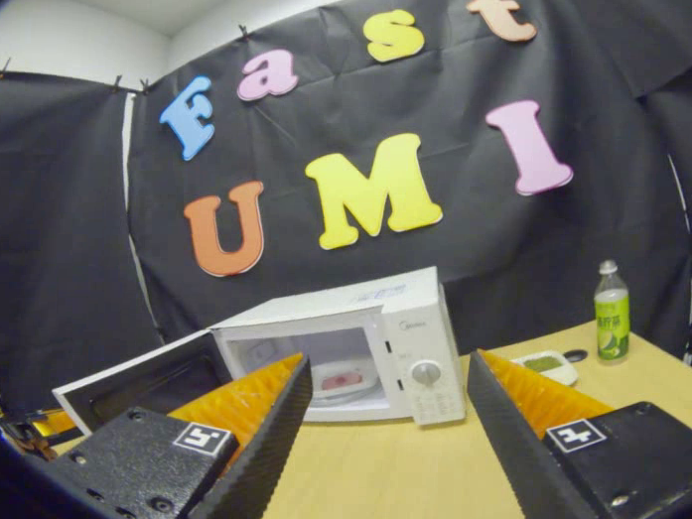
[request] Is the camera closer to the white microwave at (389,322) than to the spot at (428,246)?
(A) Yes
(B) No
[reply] A
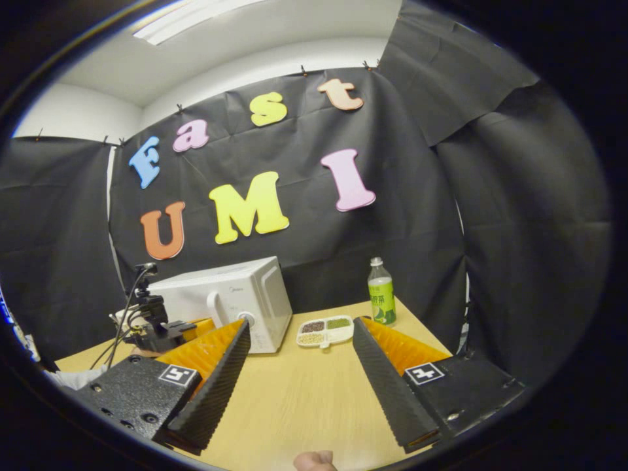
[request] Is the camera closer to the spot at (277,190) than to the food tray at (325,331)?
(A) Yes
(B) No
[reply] B
